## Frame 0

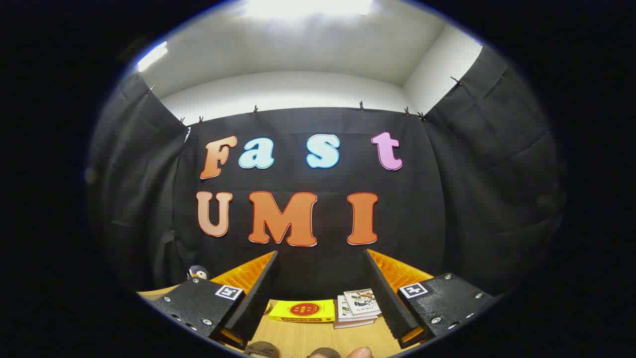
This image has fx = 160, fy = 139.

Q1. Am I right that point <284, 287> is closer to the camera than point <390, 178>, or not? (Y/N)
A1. Y.

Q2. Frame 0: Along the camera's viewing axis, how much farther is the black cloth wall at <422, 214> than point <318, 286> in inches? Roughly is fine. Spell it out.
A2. Four inches.

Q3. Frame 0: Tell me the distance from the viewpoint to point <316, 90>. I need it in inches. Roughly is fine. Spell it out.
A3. Seventy inches.

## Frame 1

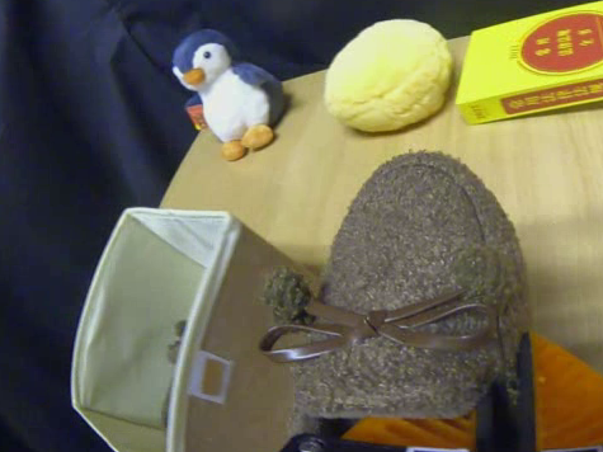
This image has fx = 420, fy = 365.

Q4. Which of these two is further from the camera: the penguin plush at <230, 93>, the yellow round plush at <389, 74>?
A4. The penguin plush.

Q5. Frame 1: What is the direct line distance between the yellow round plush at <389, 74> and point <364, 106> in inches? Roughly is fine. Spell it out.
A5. Two inches.

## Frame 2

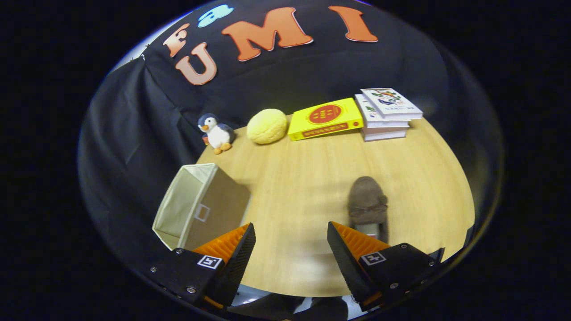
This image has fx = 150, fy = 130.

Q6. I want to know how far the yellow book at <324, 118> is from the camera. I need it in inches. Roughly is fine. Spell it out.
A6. Nineteen inches.

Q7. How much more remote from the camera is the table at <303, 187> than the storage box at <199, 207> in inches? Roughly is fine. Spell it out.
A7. Six inches.

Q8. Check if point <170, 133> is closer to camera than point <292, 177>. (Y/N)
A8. N.

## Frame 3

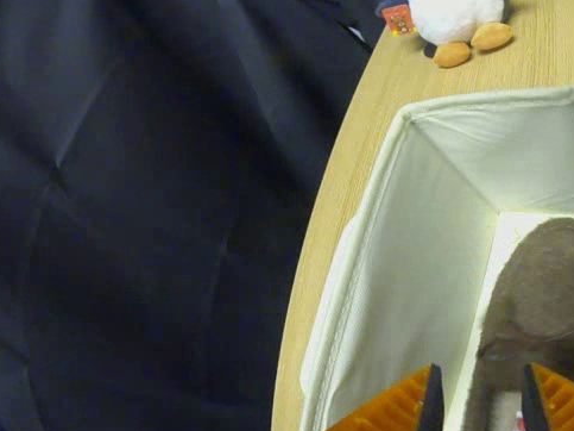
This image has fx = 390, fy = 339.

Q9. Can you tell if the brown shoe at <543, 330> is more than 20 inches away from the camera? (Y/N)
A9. N.

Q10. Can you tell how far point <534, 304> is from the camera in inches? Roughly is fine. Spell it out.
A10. Seven inches.

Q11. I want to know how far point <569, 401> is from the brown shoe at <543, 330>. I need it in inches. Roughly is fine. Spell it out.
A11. Four inches.

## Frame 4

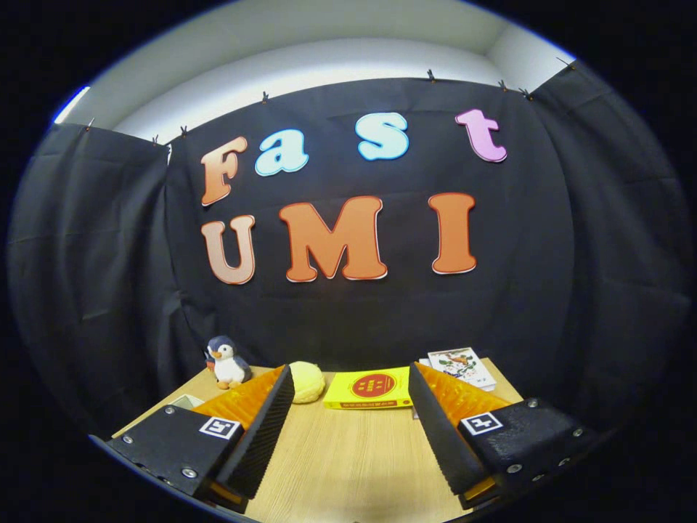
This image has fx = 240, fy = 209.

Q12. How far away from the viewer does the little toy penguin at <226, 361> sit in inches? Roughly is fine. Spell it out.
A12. Twenty-seven inches.

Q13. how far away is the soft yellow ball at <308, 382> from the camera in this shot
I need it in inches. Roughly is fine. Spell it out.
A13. Twenty-three inches.

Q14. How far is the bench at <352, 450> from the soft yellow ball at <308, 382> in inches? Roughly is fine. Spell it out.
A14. Ten inches.

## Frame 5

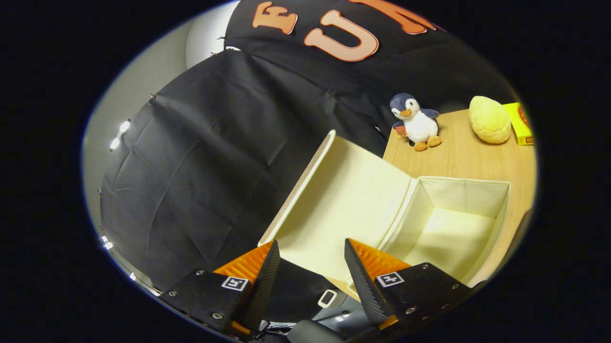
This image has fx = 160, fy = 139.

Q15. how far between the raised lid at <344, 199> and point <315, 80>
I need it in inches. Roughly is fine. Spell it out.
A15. Thirty-five inches.

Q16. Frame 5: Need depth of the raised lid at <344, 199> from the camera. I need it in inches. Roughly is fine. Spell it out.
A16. Eight inches.

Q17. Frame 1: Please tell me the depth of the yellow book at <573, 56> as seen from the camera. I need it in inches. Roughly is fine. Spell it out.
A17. Fourteen inches.

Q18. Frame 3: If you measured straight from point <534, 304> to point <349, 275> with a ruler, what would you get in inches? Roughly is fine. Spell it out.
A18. Four inches.

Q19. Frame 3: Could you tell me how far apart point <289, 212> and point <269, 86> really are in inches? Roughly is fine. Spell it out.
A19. Thirteen inches.

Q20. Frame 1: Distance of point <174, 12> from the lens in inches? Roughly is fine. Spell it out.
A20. Thirty-five inches.

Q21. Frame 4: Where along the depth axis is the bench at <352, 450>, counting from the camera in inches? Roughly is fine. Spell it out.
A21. Fifteen inches.

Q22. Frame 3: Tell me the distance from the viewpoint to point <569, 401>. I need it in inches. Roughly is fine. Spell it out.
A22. Three inches.

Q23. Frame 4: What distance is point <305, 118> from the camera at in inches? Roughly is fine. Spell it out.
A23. Thirty-two inches.

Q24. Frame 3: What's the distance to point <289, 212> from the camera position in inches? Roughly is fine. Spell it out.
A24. Thirty-six inches.

